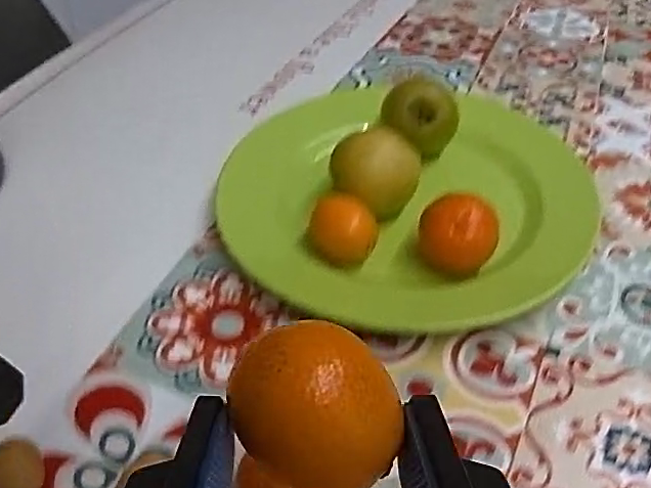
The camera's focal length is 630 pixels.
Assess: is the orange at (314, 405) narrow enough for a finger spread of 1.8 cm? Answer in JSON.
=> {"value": false}
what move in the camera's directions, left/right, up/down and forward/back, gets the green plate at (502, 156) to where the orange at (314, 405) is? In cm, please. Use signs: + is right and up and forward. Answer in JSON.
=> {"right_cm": -11.8, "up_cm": -8.2, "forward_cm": -28.4}
